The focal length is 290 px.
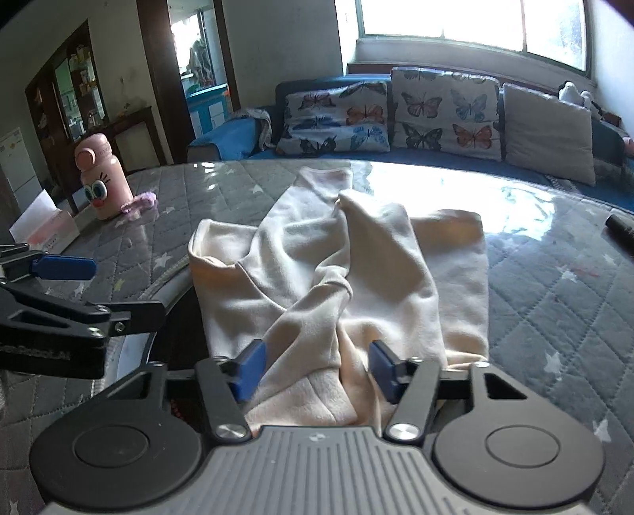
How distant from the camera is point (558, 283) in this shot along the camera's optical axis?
0.213 m

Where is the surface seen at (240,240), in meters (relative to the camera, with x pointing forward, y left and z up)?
(0.301, 0.078, 0.036)

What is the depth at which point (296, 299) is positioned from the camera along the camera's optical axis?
23.0 cm

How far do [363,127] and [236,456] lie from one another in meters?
1.591

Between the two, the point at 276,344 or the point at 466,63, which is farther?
the point at 466,63

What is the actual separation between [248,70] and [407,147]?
1.227 metres

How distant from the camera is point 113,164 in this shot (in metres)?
0.397

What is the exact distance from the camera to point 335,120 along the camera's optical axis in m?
1.437

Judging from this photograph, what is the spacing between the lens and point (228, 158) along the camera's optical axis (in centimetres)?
130.9

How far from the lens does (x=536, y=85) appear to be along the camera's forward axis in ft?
4.395

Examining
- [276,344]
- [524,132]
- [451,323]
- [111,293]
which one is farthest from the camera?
[524,132]

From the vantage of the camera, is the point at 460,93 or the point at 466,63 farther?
the point at 466,63

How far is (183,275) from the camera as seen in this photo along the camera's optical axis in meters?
0.290

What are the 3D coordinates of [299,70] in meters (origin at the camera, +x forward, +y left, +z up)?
(1.570, 0.104, 1.306)

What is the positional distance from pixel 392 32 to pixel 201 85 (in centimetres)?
257.8

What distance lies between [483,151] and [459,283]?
1411mm

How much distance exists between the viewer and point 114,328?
11.8 cm
